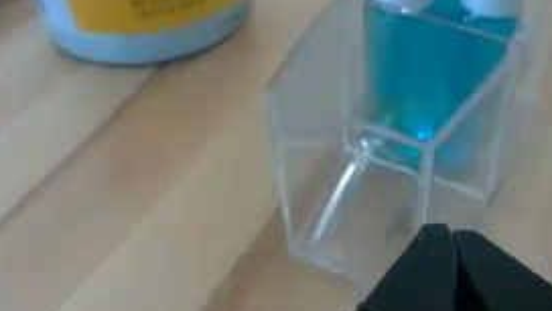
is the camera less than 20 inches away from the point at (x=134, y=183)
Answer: Yes
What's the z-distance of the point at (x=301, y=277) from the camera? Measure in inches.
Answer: Roughly 9.5 inches from the viewpoint.
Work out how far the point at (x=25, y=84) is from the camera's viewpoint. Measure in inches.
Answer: It's roughly 13.3 inches from the lens.
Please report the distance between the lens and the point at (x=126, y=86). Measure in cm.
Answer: About 32.9 centimeters from the camera.
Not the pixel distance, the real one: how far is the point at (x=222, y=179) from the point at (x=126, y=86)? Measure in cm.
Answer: Around 8.1 centimeters, point to point.
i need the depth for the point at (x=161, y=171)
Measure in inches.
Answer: I'd say 11.3 inches.
